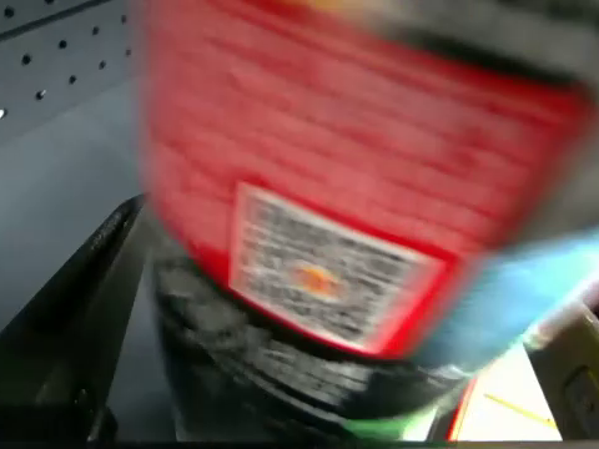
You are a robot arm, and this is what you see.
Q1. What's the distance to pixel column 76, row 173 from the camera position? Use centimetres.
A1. roughly 24.4 cm

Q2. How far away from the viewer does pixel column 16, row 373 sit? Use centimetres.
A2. roughly 6.5 cm

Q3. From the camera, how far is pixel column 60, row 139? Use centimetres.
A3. roughly 25.8 cm

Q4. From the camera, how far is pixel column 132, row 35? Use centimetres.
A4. roughly 28.9 cm

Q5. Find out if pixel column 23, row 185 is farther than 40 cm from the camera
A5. nope

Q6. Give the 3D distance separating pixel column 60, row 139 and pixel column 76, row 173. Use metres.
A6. roughly 0.034 m

